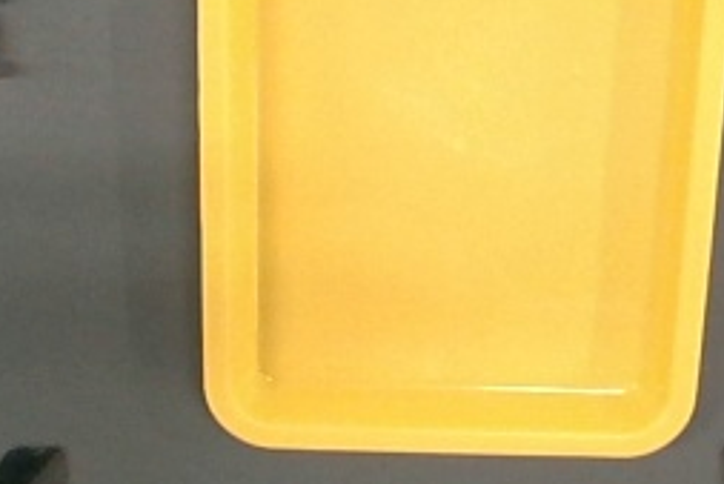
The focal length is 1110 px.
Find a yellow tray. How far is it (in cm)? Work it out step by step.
Pixel: (467, 32)
Opposite edges: (200, 129), (718, 149)
Size in the image = √((718 - 200)² + (149 - 129)²) = 518 px
Real size ≈ 26.5 cm
Distance = focal length × real size / size in the image = 1110 × 26.5 / 518 = 56.8 cm
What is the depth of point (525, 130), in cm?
59.3
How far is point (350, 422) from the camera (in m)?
0.61
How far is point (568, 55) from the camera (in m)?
0.58
